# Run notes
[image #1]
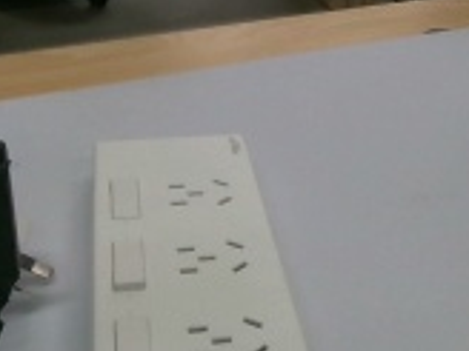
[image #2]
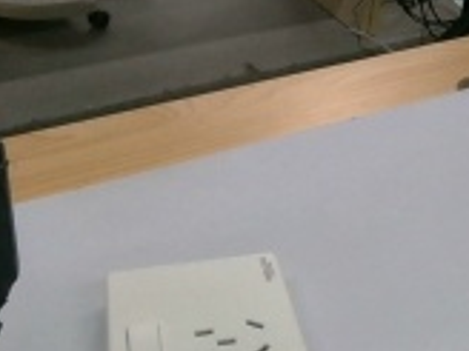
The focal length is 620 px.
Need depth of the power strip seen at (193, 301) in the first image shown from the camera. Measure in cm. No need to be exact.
27 centimetres
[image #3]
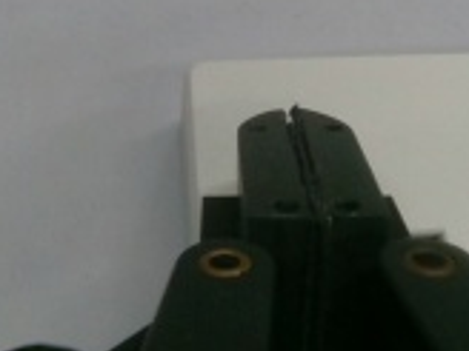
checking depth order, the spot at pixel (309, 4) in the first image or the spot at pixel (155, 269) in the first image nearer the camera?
the spot at pixel (155, 269) in the first image
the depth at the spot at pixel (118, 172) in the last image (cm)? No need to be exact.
15 centimetres
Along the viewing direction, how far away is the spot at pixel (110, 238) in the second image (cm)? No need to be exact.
36 centimetres
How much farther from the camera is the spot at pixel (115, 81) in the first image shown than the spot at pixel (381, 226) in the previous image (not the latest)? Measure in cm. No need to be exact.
11 centimetres
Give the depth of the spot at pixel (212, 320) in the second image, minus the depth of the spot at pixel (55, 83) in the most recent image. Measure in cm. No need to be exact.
13 centimetres
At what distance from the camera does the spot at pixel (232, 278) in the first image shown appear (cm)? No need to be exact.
28 centimetres
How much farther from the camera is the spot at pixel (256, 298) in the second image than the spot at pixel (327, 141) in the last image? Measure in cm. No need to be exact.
20 centimetres
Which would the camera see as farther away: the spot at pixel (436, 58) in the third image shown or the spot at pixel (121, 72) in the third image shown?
the spot at pixel (121, 72) in the third image shown
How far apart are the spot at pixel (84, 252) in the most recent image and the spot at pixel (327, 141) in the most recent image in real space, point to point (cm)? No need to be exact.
7 centimetres
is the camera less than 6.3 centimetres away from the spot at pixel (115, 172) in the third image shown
no
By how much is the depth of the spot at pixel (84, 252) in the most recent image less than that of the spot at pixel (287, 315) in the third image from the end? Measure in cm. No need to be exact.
13 centimetres
